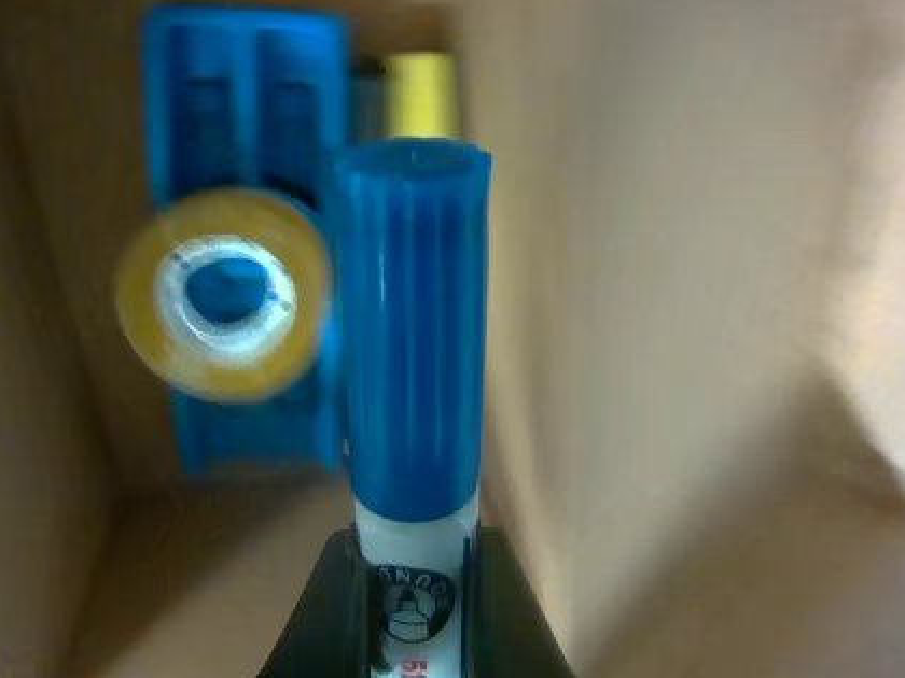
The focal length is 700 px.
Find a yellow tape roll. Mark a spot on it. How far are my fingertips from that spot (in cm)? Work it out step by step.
Where the fingertips would meet: pixel (421, 563), depth ≈ 9.5 cm
Yellow tape roll: pixel (225, 360), depth ≈ 19.5 cm
Ahead = object depth - fingertip depth = 19.5 - 9.5 = 10.0 cm
Right of the fingertips ≈ -5.5 cm
Down from the fingertips ≈ -2.0 cm
Distance = sqrt(ahead^2 + right^2 + down^2) = sqrt(10.0^2 + (-5.5)^2 + (-2.0)^2) = 11.6 cm
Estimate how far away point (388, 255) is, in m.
0.064
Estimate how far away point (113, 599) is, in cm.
21.0
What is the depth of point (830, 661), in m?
0.343
